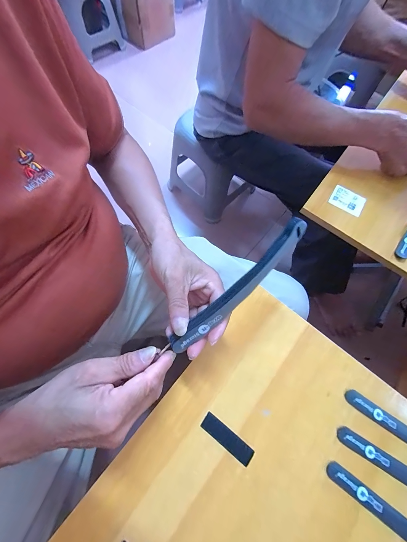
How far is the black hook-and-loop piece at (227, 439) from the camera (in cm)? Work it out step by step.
Opposite edges: (204, 418), (250, 460)
Actual size ≈ 7.7 cm
Apparent size = √((250 - 204)² + (460 - 418)²) = 62 px
Focal length ≈ 220 px
Distance = focal length · actual size / apparent size = 220 · 7.7 / 62 = 27.3 cm
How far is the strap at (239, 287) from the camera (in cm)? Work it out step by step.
Opposite edges: (173, 351), (305, 222)
Actual size ≈ 20.3 cm
Apparent size = √((305 - 173)² + (351 - 222)²) = 185 px
Distance = focal length · actual size / apparent size = 220 · 20.3 / 185 = 24.1 cm
